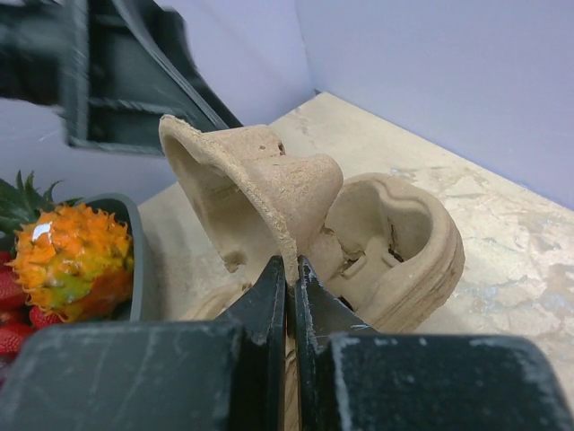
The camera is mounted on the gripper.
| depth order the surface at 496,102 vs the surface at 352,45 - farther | surface at 352,45 |
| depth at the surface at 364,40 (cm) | 41.2 |
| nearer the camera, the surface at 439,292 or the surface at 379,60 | surface at 439,292 |
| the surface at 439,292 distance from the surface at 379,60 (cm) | 32.5 |
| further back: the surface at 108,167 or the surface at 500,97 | surface at 108,167 |
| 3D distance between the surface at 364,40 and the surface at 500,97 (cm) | 17.7 |
